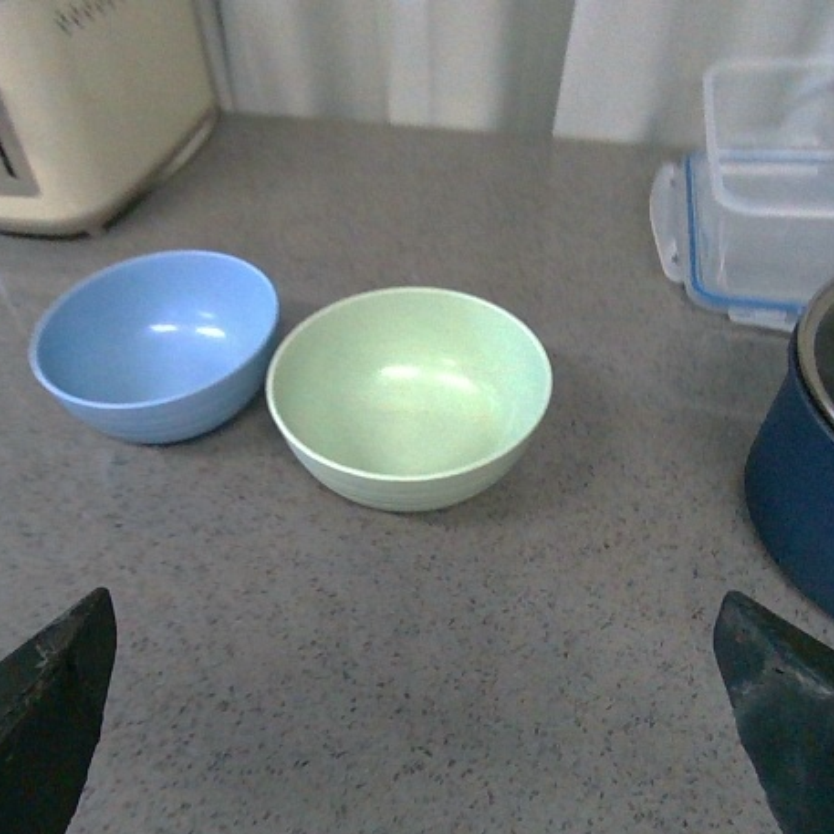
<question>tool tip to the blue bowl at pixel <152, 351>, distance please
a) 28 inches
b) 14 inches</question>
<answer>b</answer>
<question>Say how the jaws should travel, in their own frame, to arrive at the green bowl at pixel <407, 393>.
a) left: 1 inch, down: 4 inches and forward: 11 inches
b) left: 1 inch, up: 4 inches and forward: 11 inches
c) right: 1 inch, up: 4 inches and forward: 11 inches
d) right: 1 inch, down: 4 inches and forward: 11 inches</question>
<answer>d</answer>
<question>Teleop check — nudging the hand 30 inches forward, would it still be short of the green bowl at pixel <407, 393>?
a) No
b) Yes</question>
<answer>a</answer>
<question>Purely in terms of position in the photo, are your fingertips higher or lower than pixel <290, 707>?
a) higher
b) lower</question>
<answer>a</answer>
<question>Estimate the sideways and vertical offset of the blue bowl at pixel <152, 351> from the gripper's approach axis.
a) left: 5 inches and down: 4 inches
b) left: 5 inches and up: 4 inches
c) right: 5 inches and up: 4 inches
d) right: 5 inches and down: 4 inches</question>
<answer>a</answer>
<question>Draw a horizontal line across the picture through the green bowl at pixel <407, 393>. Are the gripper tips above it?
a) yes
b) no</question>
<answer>b</answer>
